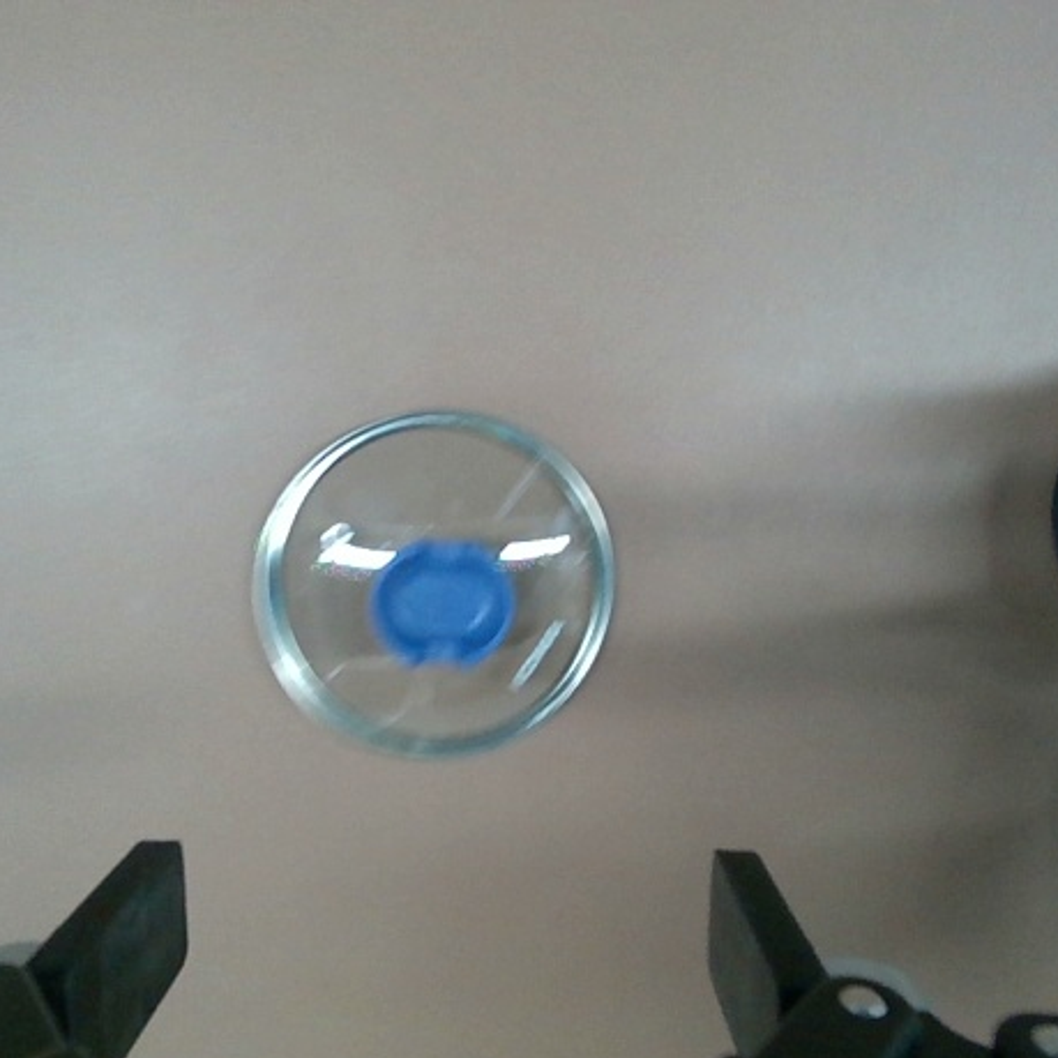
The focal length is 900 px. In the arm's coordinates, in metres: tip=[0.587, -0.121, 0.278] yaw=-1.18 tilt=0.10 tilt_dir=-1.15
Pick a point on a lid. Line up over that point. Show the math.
Lid: at (436, 584)
Going straight down, the gripper lands at: (431, 658)
Offset right in the picture ≈ 0.003 m
Offset up in the picture ≈ 0.033 m
Picture right, in the arm's axes = (cos(yaw), sin(yaw)) = (cos(-1.18), sin(-1.18)) = (0.381, -0.925)
Picture up, in the arm's axes = (-sin(yaw), cos(yaw)) = (0.925, 0.381)
Move = offset right × picture right + offset up × picture up = 0.003 × (0.381, -0.925) + 0.033 × (0.925, 0.381) = (0.032, 0.010) m
Goal = tip + move = (0.587, -0.121) + (0.032, 0.010) = (0.619, -0.111) m
Length of the move = √(0.032² + 0.010²) = 0.034 m
Already lined up (within 0.02 m)? 0.034 ≥ 0.02, so no
